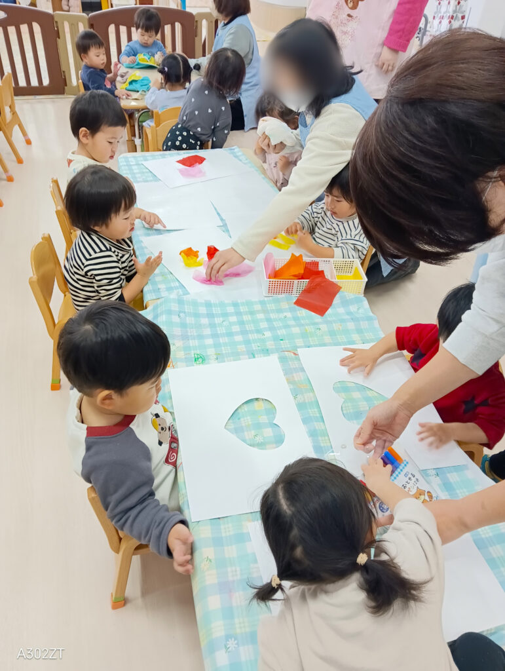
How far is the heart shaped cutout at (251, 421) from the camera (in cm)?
102.1
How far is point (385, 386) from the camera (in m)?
1.095
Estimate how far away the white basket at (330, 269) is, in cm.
144.8
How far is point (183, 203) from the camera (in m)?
1.772
